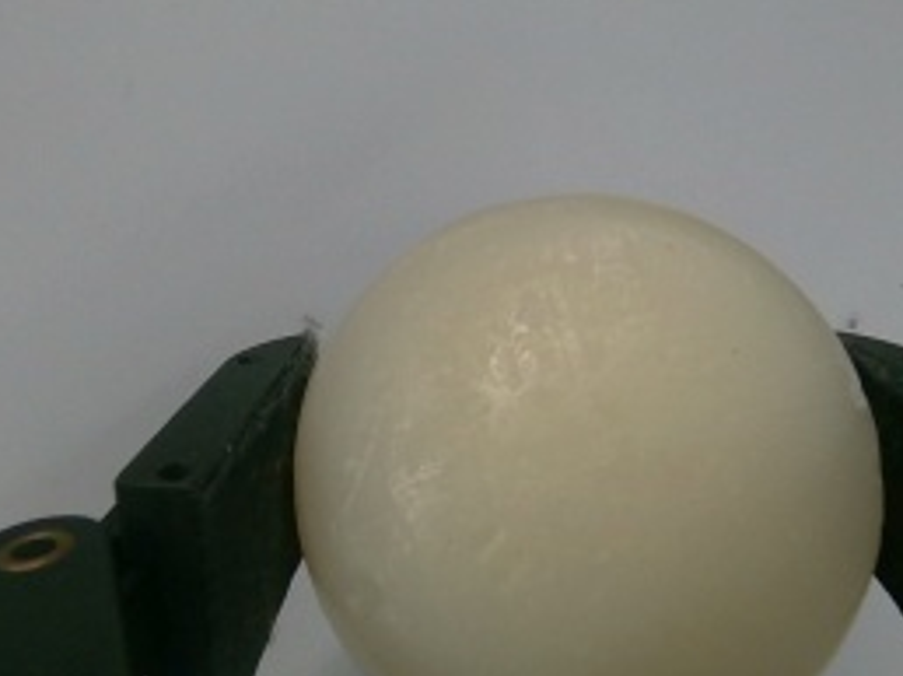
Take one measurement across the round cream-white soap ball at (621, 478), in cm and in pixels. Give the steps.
Physical span ≈ 6.1 cm
Edges: (299, 478), (876, 478)
Span in pixels = 876 - 299 = 577 px
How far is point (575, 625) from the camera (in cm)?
7.0
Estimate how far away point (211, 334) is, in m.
0.187
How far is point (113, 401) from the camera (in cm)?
17.9
